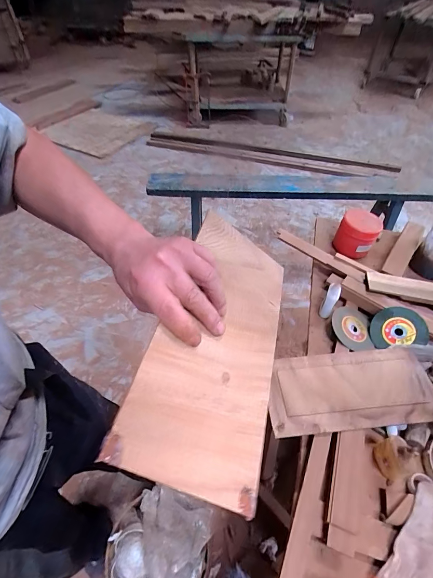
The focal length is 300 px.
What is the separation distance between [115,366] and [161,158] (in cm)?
181.7

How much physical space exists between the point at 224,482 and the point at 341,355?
403 millimetres

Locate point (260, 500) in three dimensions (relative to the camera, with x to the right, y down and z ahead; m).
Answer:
(0.147, 0.700, 0.986)

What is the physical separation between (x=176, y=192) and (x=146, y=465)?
4.059ft

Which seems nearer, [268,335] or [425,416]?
[268,335]

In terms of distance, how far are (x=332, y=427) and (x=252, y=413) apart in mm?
267

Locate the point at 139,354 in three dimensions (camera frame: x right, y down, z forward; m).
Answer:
(-0.346, 0.296, 1.341)

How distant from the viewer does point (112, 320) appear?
57.06 inches

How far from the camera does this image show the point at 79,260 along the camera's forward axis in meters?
1.706

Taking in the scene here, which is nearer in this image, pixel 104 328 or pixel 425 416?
pixel 425 416

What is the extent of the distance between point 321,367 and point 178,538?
0.523 meters

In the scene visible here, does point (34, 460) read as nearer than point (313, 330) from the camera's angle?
Yes

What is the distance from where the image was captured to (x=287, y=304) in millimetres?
1566

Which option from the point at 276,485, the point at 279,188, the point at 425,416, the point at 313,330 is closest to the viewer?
the point at 425,416

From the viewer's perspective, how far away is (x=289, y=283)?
5.347 feet

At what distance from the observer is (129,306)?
1.447 m

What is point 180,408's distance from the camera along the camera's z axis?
0.814 ft

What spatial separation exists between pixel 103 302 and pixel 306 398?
1.230 m

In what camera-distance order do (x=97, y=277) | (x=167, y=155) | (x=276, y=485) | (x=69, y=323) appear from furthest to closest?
1. (x=167, y=155)
2. (x=97, y=277)
3. (x=69, y=323)
4. (x=276, y=485)

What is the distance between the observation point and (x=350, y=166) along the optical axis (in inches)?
97.39

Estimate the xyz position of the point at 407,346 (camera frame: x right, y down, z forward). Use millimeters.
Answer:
(378, 113, 587)

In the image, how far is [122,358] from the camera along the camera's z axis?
132.4 centimetres

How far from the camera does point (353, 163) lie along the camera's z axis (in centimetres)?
245.1
